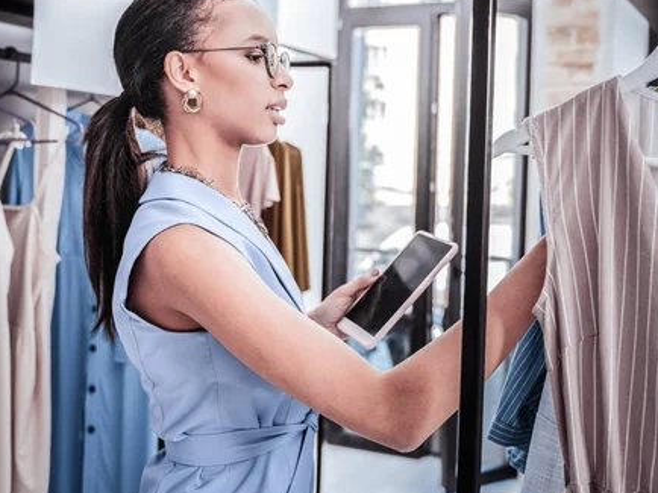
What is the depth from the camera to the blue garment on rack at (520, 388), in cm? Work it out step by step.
Edges: (539, 322), (508, 461)
Real size across the view ≈ 18.3 cm
Size in the image = √((539 - 508)² + (461 - 322)²) = 142 px
Focal length ≈ 880 px
Distance from the camera = focal length · real size / size in the image = 880 · 18.3 / 142 = 113.4 cm
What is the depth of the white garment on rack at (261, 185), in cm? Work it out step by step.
Edges: (248, 146), (259, 216)
Real size across the view ≈ 23.2 cm
Size in the image = √((259 - 248)² + (216 - 146)²) = 71 px
Distance from the camera = focal length · real size / size in the image = 880 · 23.2 / 71 = 287.5 cm
